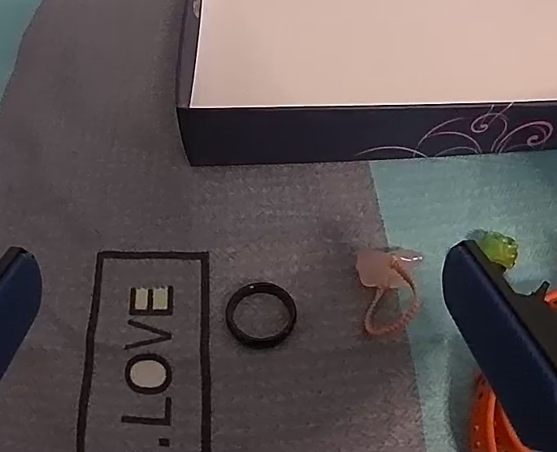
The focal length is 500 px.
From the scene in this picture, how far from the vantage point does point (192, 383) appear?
0.149 metres

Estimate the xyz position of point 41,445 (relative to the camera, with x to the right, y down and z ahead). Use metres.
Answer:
(-0.070, 0.073, 0.134)

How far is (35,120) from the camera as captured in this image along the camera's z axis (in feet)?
0.670

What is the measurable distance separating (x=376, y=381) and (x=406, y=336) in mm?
18

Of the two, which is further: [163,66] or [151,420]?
[163,66]

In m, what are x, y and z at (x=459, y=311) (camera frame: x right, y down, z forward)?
(0.041, 0.021, 0.110)

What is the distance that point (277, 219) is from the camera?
0.181 m

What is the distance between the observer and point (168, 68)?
0.222 metres

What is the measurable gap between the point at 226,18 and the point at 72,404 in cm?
19.5

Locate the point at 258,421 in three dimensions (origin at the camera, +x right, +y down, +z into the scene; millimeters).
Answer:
(-5, 60, 143)

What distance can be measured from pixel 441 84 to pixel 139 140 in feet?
0.449

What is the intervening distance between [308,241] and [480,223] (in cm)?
6.5

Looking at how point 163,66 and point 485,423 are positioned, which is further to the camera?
point 163,66

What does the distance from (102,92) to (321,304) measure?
13.8 centimetres

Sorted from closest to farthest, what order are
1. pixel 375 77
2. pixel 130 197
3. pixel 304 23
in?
1. pixel 130 197
2. pixel 375 77
3. pixel 304 23

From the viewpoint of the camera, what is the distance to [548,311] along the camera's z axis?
86 mm

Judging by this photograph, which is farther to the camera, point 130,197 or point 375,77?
point 375,77

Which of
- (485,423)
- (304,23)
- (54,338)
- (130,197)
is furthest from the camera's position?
(304,23)

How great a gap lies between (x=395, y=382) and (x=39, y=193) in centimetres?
14.9

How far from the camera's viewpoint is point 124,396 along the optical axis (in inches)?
5.71

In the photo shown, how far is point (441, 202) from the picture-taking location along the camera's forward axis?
18.4cm

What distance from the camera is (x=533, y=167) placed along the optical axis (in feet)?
0.628

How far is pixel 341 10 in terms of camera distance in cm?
24.2
